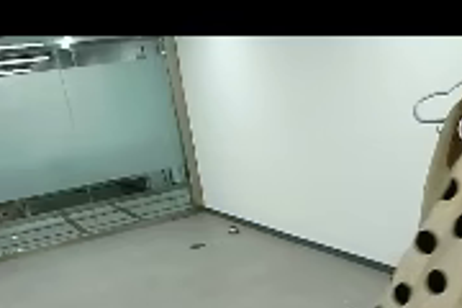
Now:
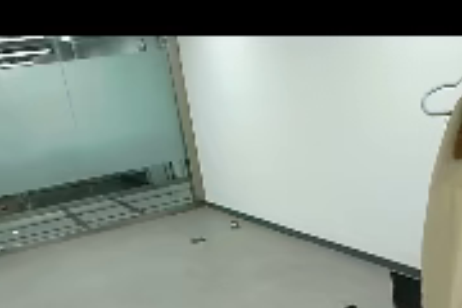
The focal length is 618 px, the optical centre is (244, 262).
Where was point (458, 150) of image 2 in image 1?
[450, 157]
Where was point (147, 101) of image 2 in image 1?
[146, 107]
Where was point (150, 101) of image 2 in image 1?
[149, 107]
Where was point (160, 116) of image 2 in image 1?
[159, 122]
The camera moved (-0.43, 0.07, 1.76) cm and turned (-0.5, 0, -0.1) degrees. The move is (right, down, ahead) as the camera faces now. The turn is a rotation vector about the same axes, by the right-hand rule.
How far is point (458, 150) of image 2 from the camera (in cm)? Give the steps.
Match in image 1: (450, 157)
Lens distortion: small
Without the rotation = (450, 157) rotated by (0.5, 0, 0.1) degrees = (451, 152)
Shift in x = 451 - 458 = -7 px, too small to triangulate
Depth ≈ 104.9 cm
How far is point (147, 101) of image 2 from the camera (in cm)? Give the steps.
Match in image 1: (146, 107)
Lens distortion: small
Without the rotation = (146, 107) rotated by (0.5, 0, 0.1) degrees = (146, 101)
Shift in x = 146 - 147 = -1 px, too small to triangulate
Depth ≈ 404.9 cm
